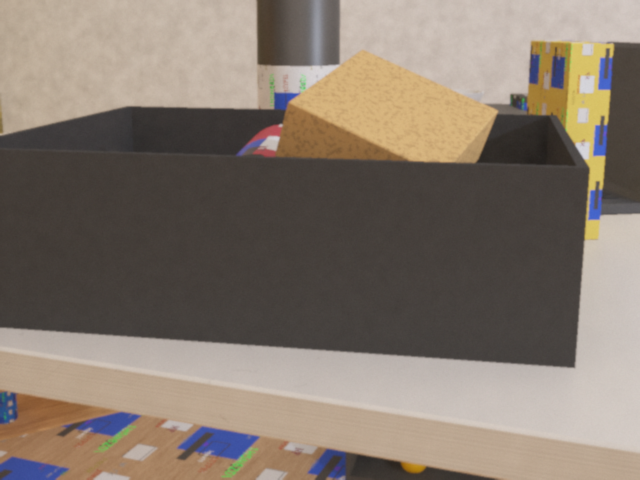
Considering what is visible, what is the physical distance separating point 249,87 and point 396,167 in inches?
146.40

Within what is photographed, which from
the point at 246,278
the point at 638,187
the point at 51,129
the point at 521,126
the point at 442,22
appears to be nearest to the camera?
the point at 246,278

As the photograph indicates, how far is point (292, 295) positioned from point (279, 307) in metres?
0.012

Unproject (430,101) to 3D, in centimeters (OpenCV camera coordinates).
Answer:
(7.6, -9.5, 61.8)

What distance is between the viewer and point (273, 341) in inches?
22.40

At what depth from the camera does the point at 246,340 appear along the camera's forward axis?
1.878 ft

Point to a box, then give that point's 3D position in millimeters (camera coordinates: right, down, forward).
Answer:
(383, 117), at (41, -79, 584)

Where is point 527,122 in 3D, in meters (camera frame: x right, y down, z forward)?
(0.182, -0.103, 0.794)

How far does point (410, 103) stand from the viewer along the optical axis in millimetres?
608

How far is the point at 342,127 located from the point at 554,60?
359mm

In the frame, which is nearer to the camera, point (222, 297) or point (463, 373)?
point (463, 373)

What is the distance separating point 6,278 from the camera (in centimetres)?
59.4

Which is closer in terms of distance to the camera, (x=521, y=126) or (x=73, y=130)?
(x=73, y=130)

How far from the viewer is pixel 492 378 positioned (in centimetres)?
52.1

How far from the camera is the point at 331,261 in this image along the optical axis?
21.64 inches

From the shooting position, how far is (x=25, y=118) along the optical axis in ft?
14.553

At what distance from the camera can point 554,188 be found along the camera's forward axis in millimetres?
515

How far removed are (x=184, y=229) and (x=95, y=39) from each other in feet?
12.945
